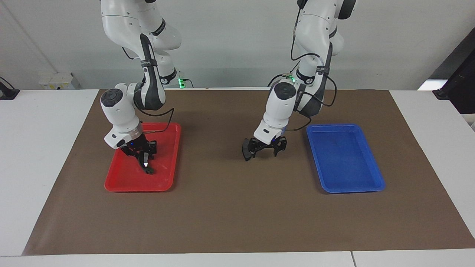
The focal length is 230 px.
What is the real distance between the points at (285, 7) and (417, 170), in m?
1.218
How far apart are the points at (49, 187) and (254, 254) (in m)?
0.835
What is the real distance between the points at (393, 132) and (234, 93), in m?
0.809
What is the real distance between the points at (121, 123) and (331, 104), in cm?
98.1
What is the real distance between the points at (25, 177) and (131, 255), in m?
0.578
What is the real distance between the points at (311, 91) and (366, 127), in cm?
53.2
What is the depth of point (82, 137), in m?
1.045
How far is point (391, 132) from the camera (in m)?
1.100
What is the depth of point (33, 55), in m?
1.698
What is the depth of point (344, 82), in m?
2.093
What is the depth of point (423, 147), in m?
1.053
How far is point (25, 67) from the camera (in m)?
1.778
